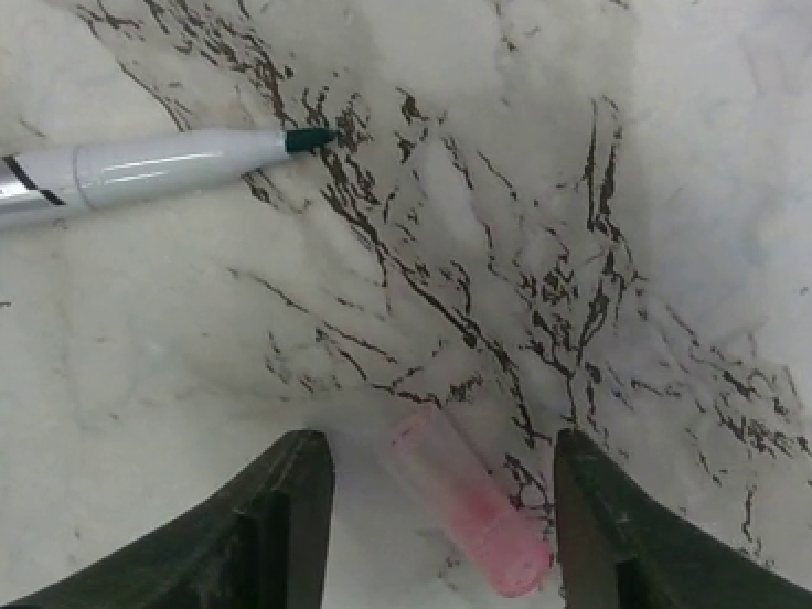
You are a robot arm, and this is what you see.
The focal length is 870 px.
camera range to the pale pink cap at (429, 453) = 155 millimetres
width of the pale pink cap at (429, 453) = 12 millimetres
